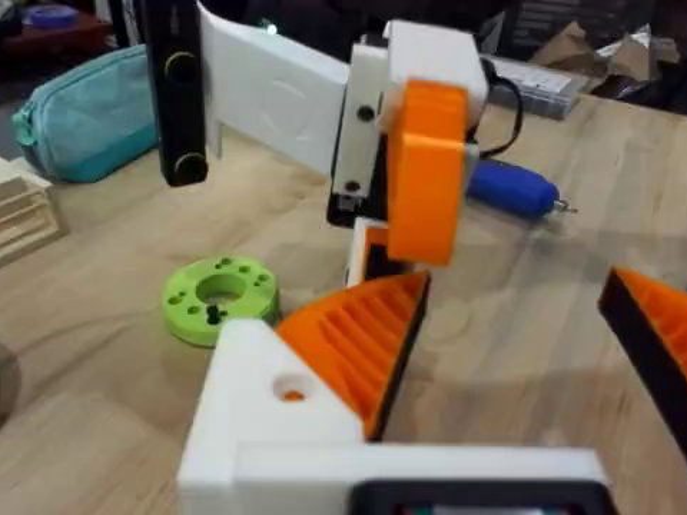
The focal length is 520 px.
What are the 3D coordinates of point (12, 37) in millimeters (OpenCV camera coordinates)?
(-790, -524, 1277)

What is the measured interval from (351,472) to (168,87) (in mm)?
266

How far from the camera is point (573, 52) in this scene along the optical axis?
1.308 m

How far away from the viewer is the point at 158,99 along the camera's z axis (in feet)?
0.985

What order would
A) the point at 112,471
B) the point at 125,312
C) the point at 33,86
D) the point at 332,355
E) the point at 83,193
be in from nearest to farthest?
the point at 332,355, the point at 112,471, the point at 125,312, the point at 83,193, the point at 33,86

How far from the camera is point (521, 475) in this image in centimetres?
8.5

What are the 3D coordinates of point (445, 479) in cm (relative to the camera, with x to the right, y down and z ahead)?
(1.7, 3.7, 8.5)

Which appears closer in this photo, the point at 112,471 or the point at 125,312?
the point at 112,471

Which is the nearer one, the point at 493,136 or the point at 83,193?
the point at 83,193

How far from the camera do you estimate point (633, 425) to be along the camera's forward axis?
0.342 metres

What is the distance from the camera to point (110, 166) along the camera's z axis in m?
0.579

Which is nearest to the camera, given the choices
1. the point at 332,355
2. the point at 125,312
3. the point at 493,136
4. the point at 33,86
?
the point at 332,355

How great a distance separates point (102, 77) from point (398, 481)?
0.606 metres

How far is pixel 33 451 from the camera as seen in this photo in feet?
1.029

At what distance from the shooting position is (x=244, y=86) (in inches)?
11.22

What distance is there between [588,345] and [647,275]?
0.128 meters

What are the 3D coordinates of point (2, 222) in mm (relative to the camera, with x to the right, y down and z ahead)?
(-291, -30, 456)

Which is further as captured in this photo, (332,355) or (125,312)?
(125,312)

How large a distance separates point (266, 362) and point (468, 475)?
5.0 centimetres

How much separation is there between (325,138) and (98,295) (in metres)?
0.260

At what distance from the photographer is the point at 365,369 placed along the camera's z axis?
0.407 ft

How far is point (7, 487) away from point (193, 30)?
272mm

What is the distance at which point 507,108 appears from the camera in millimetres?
793
